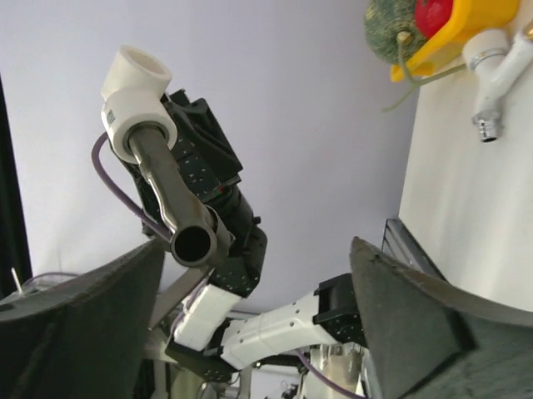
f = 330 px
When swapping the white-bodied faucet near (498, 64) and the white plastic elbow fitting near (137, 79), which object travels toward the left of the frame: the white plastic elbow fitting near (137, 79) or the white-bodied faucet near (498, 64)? the white-bodied faucet
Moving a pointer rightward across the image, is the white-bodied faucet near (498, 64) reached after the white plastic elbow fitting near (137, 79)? yes
